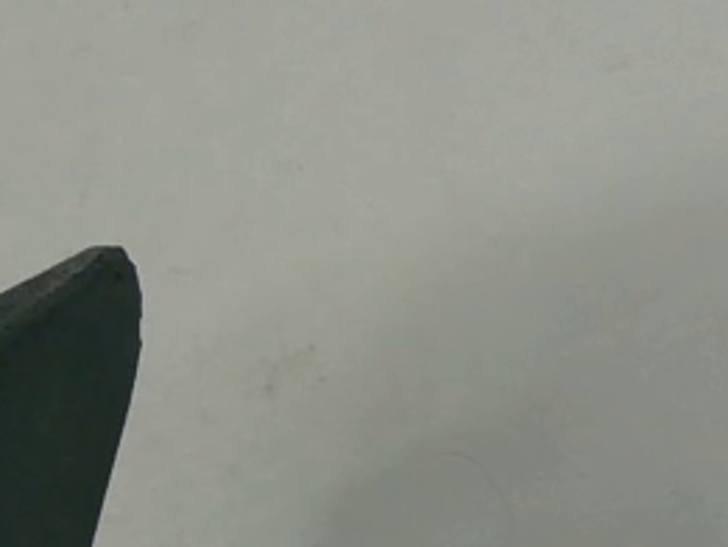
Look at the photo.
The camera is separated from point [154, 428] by 9.6 inches.
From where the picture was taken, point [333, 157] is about 10.5 inches away.
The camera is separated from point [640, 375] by 9.3 inches.
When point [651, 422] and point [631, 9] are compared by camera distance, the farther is point [631, 9].
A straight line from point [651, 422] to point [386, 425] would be 2.0 inches long.
